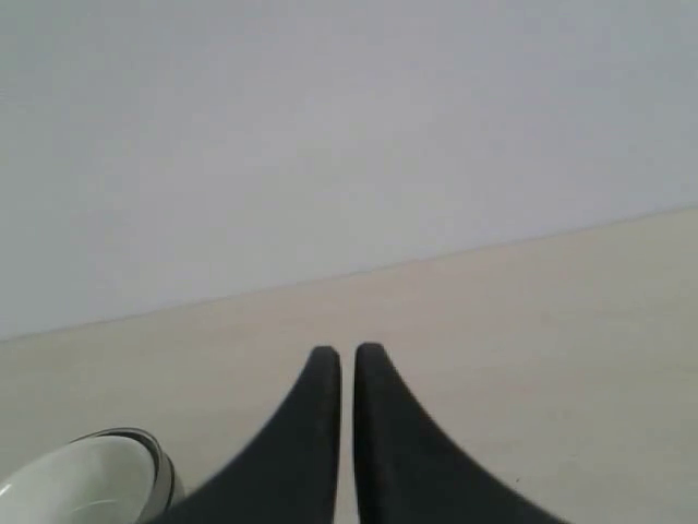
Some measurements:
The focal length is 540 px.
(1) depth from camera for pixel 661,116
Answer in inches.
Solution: 21.4 in
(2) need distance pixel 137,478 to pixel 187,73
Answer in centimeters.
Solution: 41.8 cm
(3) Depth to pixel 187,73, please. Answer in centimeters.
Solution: 60.0 cm
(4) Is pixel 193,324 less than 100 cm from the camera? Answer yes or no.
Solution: yes
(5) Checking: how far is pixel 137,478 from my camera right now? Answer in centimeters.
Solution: 36.8 cm
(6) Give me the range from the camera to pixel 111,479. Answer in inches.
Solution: 15.2 in
